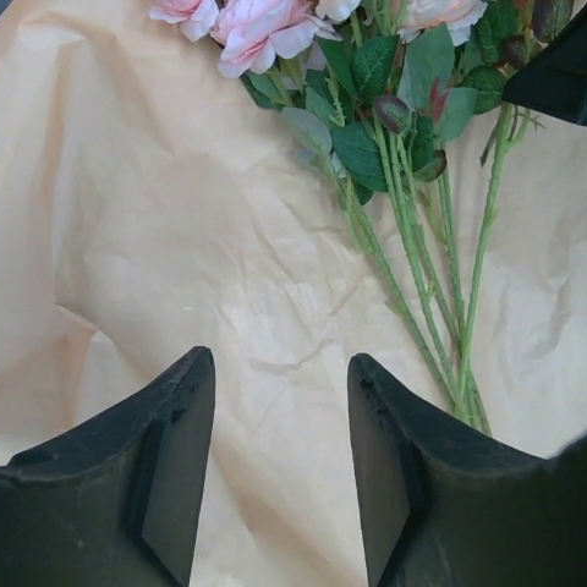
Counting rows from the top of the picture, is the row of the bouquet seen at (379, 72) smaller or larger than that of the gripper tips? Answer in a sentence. The row number is smaller for the bouquet seen at (379, 72).
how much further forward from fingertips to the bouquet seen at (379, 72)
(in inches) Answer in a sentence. In the pointing direction, the distance still to close between the jaws and the bouquet seen at (379, 72) is 8.1 inches.
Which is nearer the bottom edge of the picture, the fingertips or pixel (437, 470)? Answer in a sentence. Pixel (437, 470) is closer to the bottom edge than the fingertips.
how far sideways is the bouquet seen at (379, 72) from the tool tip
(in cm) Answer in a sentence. The left/right gap between the gripper fingers and the bouquet seen at (379, 72) measures 5.5 centimeters to the right.
